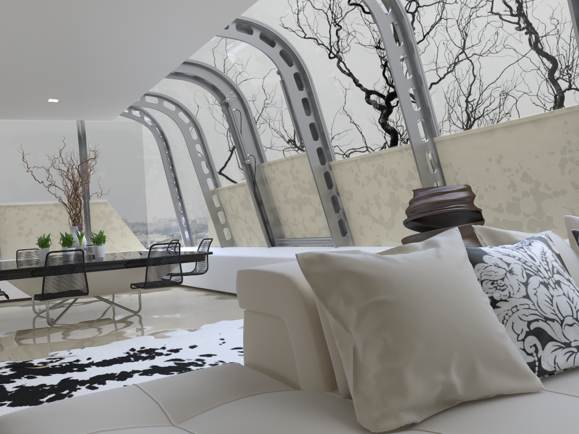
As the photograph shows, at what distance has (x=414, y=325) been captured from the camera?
1353 mm

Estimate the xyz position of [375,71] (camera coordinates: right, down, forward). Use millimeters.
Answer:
(854, -1442, 4967)

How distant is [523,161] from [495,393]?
3058 mm

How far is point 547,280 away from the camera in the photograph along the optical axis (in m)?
1.66

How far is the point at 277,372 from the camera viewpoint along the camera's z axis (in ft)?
6.08

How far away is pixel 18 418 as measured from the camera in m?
1.49

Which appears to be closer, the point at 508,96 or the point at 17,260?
the point at 508,96

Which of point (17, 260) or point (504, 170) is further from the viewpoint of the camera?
point (17, 260)

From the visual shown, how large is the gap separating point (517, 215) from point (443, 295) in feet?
10.3

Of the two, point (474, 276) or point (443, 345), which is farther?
point (474, 276)

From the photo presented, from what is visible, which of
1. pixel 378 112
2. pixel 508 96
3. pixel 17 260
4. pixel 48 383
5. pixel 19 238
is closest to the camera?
pixel 48 383

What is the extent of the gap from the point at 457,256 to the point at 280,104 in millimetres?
5100

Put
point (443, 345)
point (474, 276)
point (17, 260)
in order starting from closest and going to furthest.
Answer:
point (443, 345), point (474, 276), point (17, 260)

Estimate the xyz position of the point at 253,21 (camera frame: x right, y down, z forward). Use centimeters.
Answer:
(-39, -210, 538)

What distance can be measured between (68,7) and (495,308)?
13.2 ft

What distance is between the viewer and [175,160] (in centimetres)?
959

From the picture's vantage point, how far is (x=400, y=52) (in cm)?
448

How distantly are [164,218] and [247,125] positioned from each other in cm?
377

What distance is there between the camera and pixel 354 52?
510 cm

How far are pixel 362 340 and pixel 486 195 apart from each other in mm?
3362

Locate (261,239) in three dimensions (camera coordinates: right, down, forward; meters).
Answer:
(-0.44, 0.35, 7.80)

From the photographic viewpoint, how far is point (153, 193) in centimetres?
980

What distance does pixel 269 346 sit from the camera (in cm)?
189
